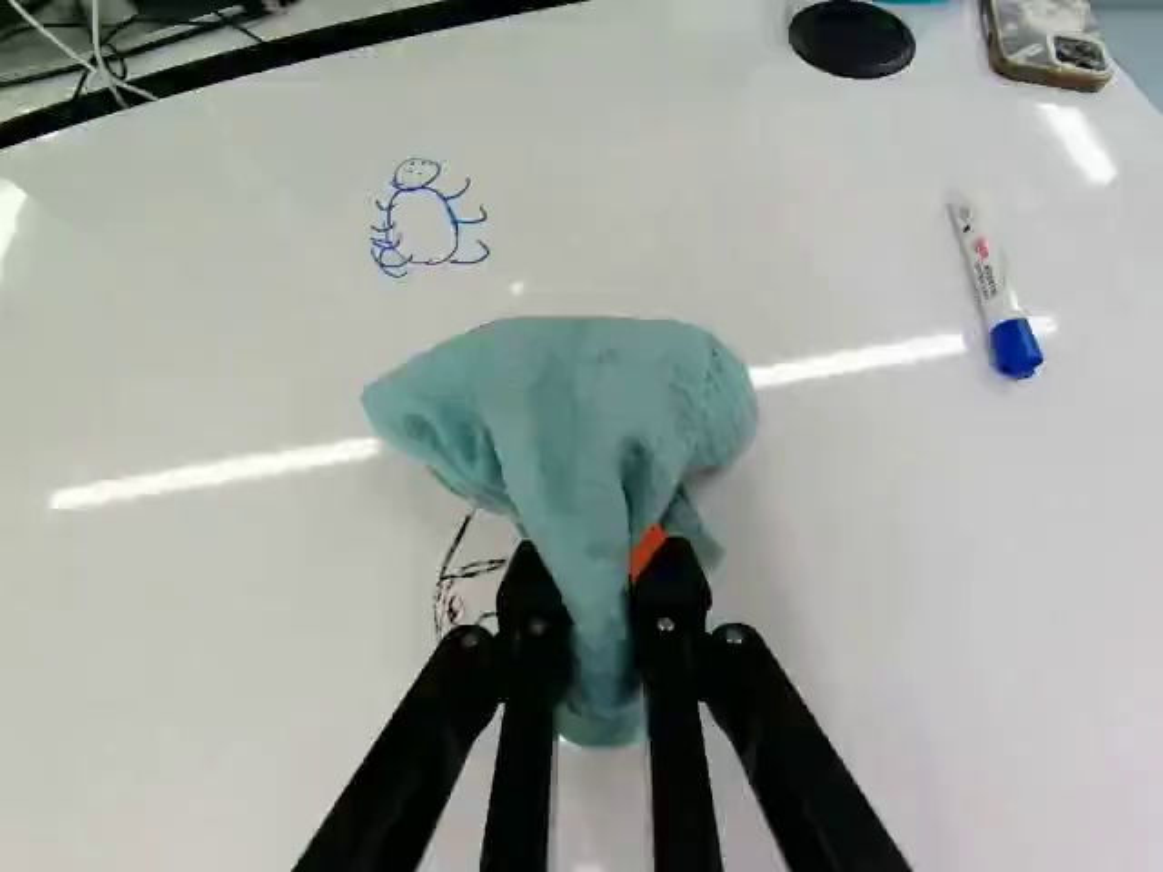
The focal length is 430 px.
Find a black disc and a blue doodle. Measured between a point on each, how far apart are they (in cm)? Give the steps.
Black disc: pixel (845, 37), depth ≈ 30.1 cm
Blue doodle: pixel (422, 208), depth ≈ 27.8 cm
Offset in the image plane ≈ 32.3 cm
Depth offset = 30.1 - 27.8 = 2.3 cm
Total distance = √(offset in the image plane² + depth offset²) = √(32.3² + 2.3²) = 32.4 cm
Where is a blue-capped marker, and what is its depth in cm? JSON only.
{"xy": [1011, 336], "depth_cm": 21.6}
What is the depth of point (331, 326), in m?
0.254
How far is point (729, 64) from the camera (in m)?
0.303
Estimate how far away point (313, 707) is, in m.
0.195
